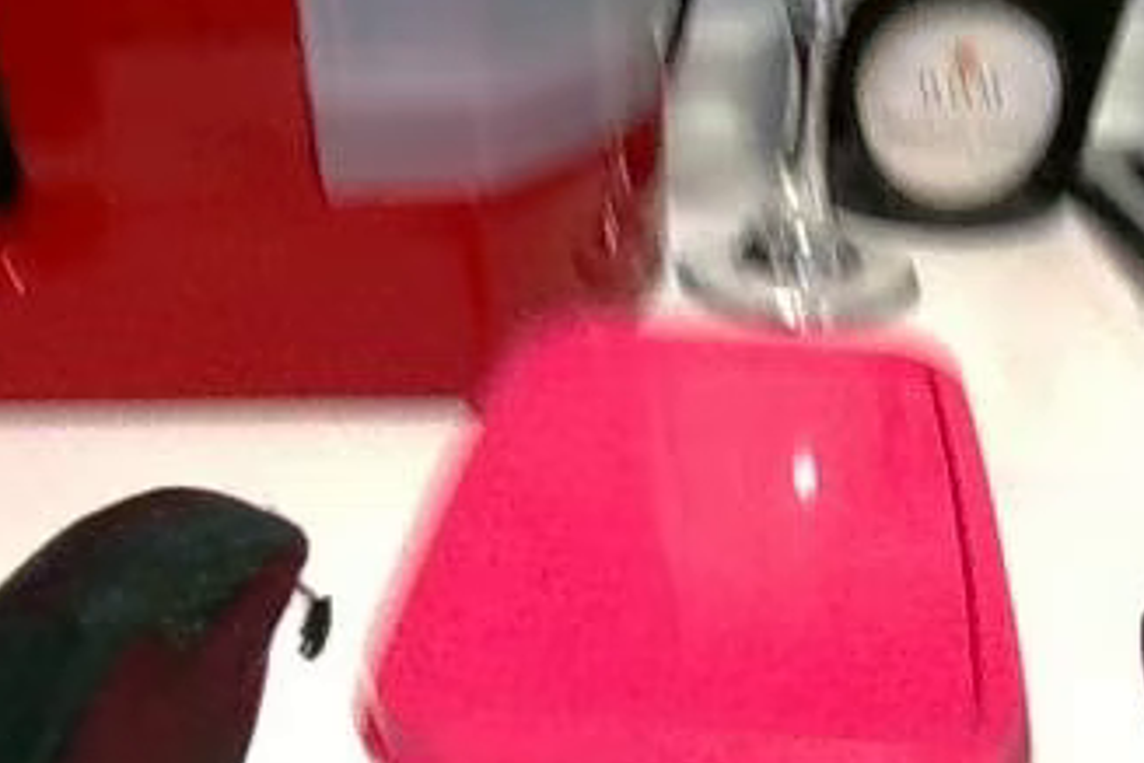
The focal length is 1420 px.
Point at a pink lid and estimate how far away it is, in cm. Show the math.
Location: (708, 610)
Edges: (417, 558), (1009, 612)
Apparent span = √((1009 − 417)² + (612 − 558)²) = 594 px
True span ≈ 6.0 cm
Distance from the camera = focal length × true span / apparent span = 1420 × 6.0 / 594 = 14.3 cm
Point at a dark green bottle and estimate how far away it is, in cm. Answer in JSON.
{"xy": [970, 61], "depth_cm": 37.9}
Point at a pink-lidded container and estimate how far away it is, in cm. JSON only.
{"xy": [690, 708], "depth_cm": 12.7}
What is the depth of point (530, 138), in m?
0.300
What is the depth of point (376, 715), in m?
0.128
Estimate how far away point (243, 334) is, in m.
0.308
